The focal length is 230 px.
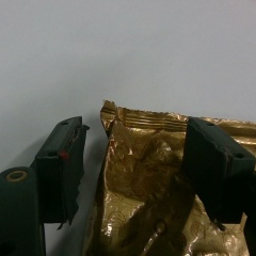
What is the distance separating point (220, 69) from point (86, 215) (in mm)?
121

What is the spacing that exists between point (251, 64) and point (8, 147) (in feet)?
0.525

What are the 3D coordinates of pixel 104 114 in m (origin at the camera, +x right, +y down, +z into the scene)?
(-0.009, -0.005, 0.088)

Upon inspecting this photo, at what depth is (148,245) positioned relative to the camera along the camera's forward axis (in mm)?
70

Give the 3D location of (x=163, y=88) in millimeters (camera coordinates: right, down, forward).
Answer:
(21, -24, 141)

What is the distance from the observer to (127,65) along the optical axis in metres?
0.142

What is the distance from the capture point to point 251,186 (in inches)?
2.71

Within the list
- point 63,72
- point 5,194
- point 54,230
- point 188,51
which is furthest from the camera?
point 188,51

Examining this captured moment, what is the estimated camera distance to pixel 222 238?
76 millimetres

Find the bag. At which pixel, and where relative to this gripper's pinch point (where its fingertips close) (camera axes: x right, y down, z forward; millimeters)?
(148, 180), offset (5, 11, -32)

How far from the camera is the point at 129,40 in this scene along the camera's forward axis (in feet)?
0.494

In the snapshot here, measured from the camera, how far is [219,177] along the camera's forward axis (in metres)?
0.070

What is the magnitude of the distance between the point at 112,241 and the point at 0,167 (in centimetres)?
6.8

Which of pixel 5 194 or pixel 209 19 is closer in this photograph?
pixel 5 194

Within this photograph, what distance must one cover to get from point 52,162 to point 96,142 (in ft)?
0.172

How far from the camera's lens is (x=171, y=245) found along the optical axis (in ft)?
0.233

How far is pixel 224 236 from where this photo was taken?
0.076 meters

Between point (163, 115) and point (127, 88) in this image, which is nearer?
point (163, 115)
